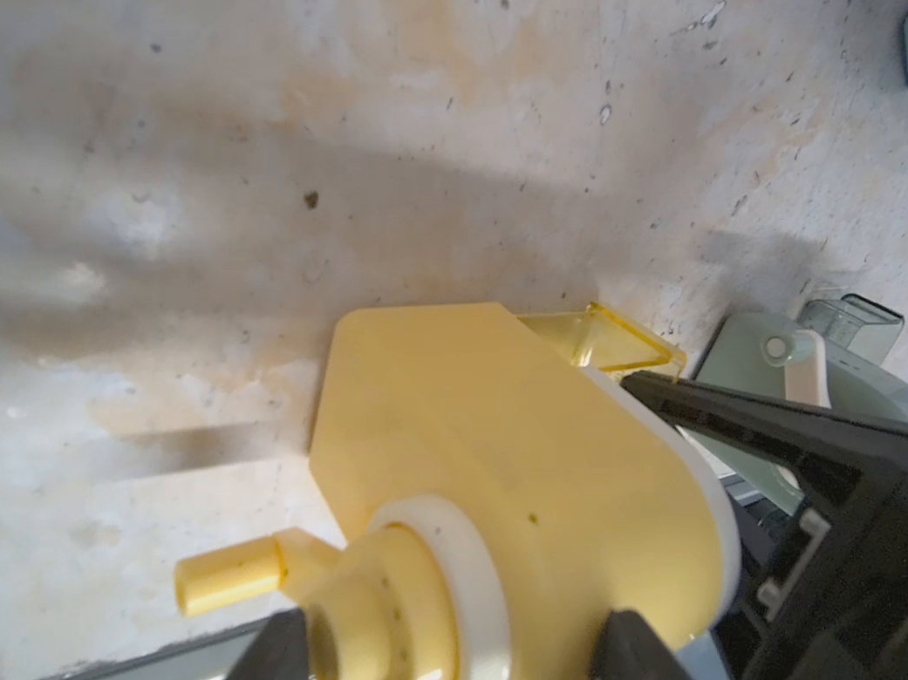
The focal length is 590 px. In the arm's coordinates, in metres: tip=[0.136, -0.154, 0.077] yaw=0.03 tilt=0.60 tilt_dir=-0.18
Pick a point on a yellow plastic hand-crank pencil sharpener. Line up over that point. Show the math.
Yellow plastic hand-crank pencil sharpener: pixel (513, 513)
Spot straight below the gripper: (427, 613)
Gap right in the image: about 0.016 m
Gap up in the image: about 0.013 m
Image right, in the arm's axes = (cos(yaw), sin(yaw)) = (cos(0.03), sin(0.03)) = (1.000, 0.030)
Image up, in the arm's axes = (-sin(yaw), cos(yaw)) = (-0.030, 1.000)
Move = gap right * image right + gap up * image up = 0.016 * (1.000, 0.030) + 0.013 * (-0.030, 1.000) = (0.016, 0.013) m
Target = tip + move = (0.136, -0.154) + (0.016, 0.013) = (0.152, -0.141) m
Length of the move = sqrt(0.016^2 + 0.013^2) = 0.021 m
Already lined up (within 0.02 m)? 0.021 >= 0.02, so no
